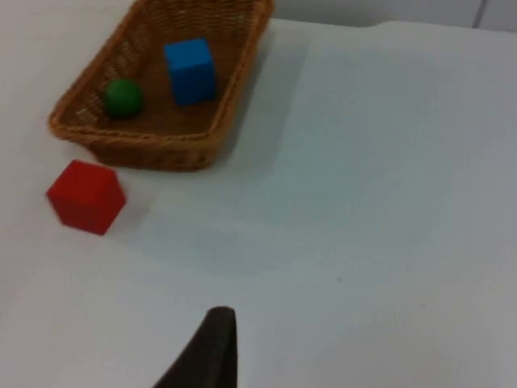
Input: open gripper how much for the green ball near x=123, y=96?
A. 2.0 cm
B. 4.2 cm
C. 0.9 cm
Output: B
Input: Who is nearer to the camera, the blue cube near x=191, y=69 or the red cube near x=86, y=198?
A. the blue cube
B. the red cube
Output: B
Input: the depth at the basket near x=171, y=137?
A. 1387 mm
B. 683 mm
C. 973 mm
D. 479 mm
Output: D
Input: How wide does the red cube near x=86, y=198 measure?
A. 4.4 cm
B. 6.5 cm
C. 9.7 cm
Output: B
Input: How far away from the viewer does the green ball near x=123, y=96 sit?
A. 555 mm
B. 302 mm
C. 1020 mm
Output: A
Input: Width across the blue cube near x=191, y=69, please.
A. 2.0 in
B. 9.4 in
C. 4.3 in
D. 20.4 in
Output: A
